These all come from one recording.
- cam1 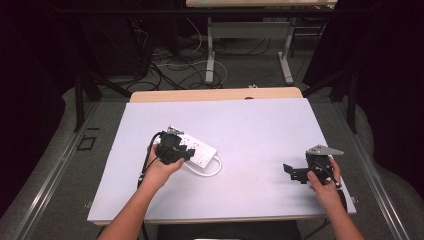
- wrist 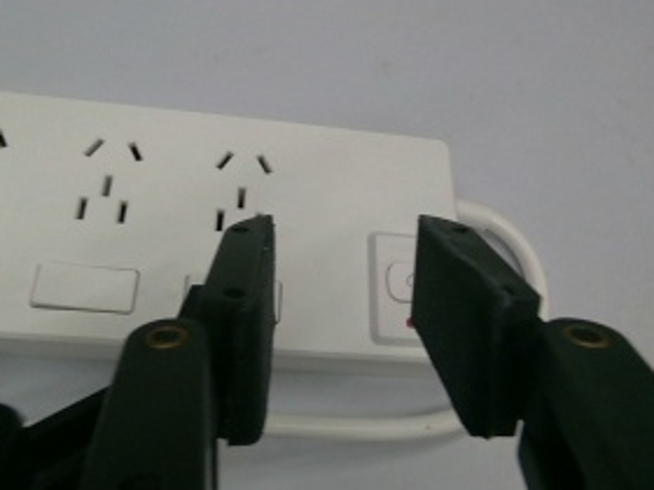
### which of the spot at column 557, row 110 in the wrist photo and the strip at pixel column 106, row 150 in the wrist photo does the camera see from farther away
The spot at column 557, row 110 in the wrist photo.

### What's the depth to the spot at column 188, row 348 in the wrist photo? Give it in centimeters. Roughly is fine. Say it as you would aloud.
Seven centimetres.

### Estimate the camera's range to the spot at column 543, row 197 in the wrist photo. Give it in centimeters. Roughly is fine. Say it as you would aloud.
Twenty-two centimetres.

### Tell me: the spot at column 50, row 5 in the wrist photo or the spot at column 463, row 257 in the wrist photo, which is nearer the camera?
The spot at column 463, row 257 in the wrist photo.

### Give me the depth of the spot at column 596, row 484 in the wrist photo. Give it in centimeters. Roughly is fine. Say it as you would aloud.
Six centimetres.

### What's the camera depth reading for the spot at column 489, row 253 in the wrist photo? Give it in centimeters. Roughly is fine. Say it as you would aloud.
Nine centimetres.

